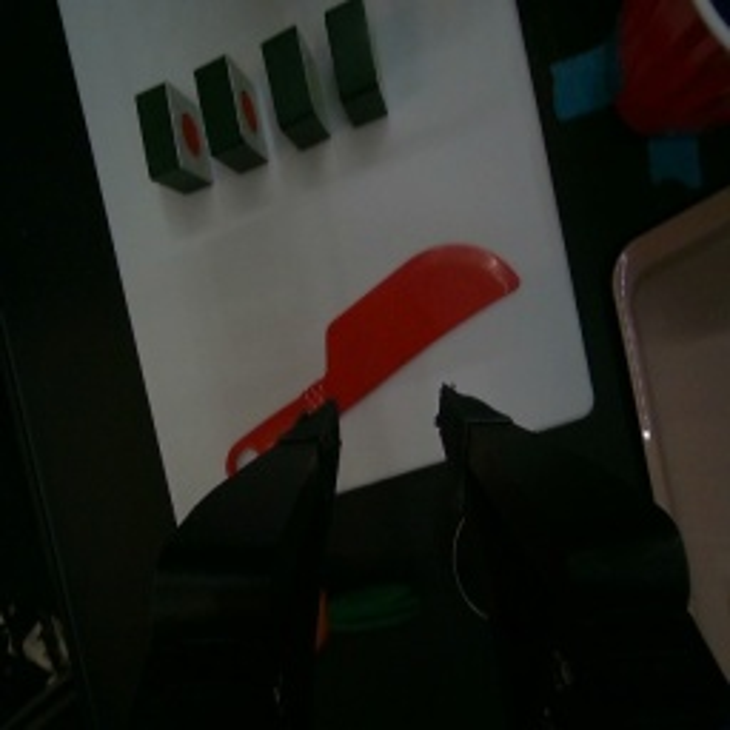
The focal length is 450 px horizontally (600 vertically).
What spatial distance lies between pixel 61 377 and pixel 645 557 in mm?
351

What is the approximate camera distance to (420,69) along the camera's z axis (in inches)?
10.23

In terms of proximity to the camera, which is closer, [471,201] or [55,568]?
[471,201]

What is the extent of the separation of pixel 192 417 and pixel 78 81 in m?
0.185

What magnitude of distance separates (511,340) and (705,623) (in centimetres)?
16.0

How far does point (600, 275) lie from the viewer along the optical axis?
252 mm

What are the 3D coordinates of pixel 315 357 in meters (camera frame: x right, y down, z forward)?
(-0.032, -0.002, 0.277)

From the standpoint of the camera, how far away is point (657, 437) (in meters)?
0.249

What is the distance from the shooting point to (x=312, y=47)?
0.882 feet

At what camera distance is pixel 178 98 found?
25.6 cm

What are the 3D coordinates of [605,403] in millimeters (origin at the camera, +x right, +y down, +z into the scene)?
(136, 17, 254)

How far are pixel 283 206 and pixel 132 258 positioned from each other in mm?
107

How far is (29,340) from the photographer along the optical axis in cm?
31.1

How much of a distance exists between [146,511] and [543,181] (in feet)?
0.976

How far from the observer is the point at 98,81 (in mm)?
292

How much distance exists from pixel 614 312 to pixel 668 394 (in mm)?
46

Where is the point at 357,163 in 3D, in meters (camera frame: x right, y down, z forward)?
(-0.006, -0.089, 0.268)

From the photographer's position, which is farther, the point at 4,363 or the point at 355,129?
the point at 4,363

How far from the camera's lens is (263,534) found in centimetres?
7.8

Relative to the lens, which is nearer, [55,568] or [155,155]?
[155,155]

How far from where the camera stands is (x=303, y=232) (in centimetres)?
27.5
